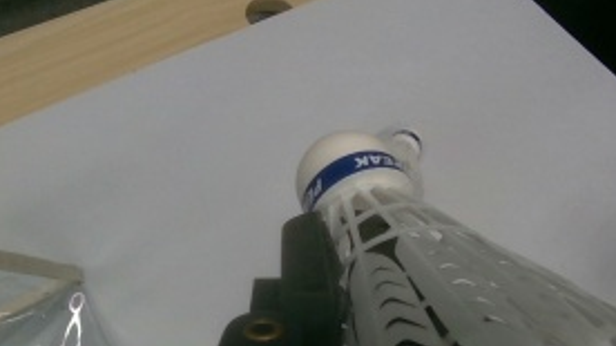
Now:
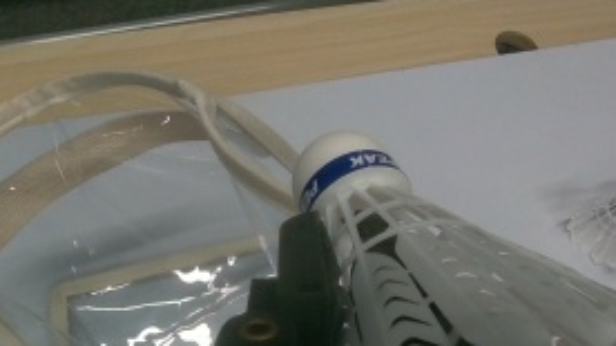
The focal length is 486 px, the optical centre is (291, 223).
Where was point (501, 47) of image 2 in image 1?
[253, 17]
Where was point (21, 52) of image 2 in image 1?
out of view
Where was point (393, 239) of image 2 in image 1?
on the gripper
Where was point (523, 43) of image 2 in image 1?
[277, 6]
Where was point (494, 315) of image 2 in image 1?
on the gripper
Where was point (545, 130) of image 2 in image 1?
[306, 95]
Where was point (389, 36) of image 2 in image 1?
[124, 37]
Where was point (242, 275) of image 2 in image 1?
out of view
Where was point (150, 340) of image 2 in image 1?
out of view
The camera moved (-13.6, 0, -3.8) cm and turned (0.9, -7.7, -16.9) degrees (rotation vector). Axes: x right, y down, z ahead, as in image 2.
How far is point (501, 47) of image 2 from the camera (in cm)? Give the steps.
Same point in image 1: (253, 17)
Lens distortion: small
Corrected for the turn = (253, 17) rotated by (-0.9, 7.7, 16.9) degrees = (378, 32)
Parallax in x = 378 - 501 = -123 px
Pixels from centre = 378 - 291 = 87 px
Depth = (focal length * move right - pixels from centre * move ahead) / parallax = (486 * (-13.6) - 87 * (-3.8)) / (-123) = (-6609.6 - (-330.6)) / (-123) = -6279 / (-123) = 51.0 cm
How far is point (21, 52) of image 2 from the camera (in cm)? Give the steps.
Same point in image 1: out of view, so can't triangulate
Depth by eye: about 41.8 cm
